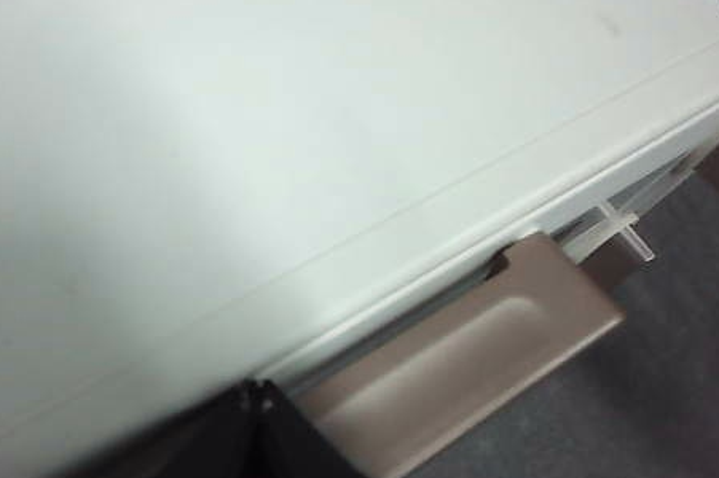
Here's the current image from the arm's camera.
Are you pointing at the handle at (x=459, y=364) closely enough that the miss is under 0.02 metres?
no
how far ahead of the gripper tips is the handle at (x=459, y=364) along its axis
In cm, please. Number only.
2.7
